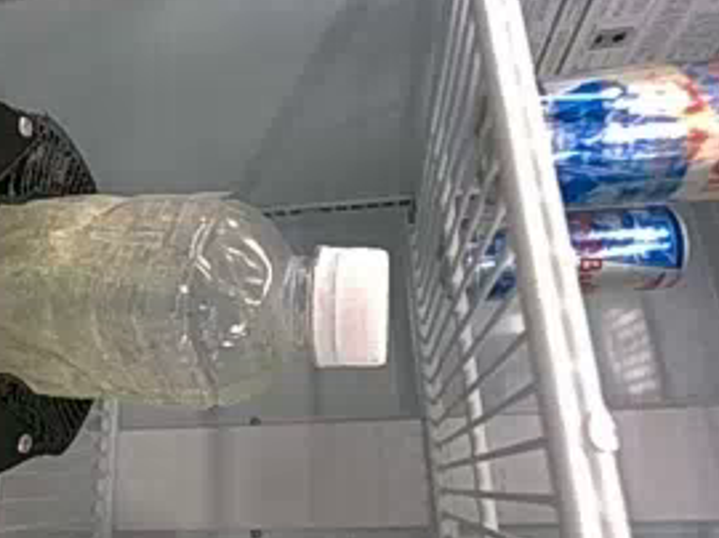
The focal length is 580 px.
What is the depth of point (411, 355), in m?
0.520
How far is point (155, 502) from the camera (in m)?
0.490
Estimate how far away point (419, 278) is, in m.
0.498
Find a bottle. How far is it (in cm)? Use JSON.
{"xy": [145, 299], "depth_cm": 13.4}
